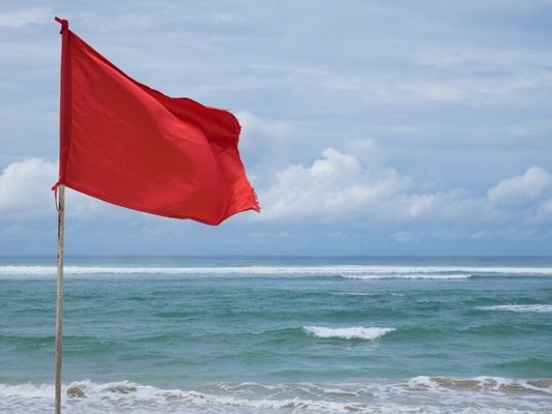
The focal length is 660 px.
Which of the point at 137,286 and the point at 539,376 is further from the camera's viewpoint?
the point at 137,286

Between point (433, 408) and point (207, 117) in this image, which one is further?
point (433, 408)

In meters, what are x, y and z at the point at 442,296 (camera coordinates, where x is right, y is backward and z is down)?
(7.30, -28.83, 3.92)

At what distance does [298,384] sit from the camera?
1212 centimetres

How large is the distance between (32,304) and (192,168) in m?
21.3

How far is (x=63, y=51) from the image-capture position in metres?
4.95

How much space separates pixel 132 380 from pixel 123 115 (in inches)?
327

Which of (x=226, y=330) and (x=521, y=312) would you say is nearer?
(x=226, y=330)

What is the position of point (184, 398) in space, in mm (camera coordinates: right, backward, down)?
(-1515, -11006, 3193)

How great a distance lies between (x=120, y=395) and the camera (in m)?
11.2

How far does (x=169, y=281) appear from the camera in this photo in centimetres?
4068

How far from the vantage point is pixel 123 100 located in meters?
5.29

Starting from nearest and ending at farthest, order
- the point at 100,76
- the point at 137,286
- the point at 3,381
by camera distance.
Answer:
the point at 100,76 < the point at 3,381 < the point at 137,286

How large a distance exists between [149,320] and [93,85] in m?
16.4

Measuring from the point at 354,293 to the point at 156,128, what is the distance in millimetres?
26016

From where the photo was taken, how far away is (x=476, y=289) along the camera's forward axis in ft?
112

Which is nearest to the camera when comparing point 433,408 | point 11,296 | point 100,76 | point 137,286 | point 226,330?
point 100,76

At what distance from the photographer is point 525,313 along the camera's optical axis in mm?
23166

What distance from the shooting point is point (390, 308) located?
23.9 m

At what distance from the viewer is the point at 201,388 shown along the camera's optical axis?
1178 centimetres

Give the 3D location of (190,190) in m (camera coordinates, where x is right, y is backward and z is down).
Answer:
(-0.72, -5.52, -0.13)

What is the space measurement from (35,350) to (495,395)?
10.3m

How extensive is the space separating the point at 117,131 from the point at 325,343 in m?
12.6
